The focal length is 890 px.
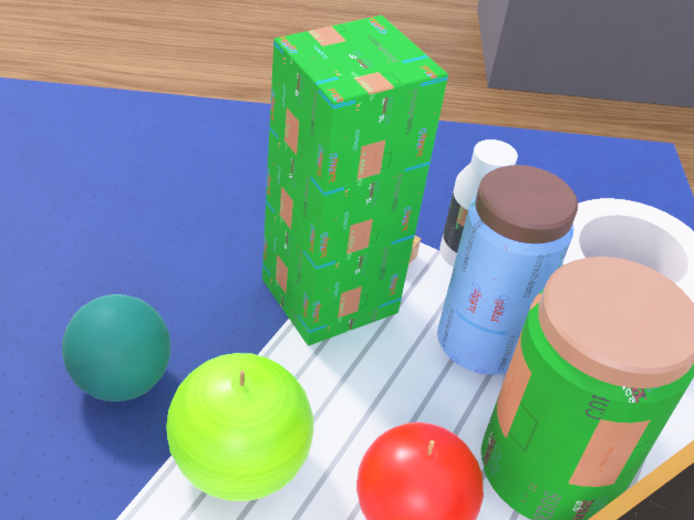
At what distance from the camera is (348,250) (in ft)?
1.84

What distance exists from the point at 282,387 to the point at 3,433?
0.603ft

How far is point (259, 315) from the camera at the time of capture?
0.63m

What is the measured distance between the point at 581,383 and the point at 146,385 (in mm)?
255

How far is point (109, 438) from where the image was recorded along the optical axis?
0.54 m

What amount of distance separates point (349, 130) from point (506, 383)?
0.17 metres

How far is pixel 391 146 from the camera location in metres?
0.52

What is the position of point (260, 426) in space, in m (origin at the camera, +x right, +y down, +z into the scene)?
(-0.046, 0.089, 0.472)

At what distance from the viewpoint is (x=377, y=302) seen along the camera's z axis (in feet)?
2.02

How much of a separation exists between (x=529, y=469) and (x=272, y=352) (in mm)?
190

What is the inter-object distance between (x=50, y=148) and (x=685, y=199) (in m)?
0.54

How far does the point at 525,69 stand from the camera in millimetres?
2484

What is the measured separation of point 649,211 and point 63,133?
0.48 meters

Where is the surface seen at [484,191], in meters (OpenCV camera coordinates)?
(0.081, -0.040, 0.530)

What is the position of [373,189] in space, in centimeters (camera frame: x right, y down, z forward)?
(1.6, -4.2, 53.5)

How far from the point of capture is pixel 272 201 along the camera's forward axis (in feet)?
1.93

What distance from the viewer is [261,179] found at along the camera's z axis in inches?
28.96

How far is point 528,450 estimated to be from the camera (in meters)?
0.49
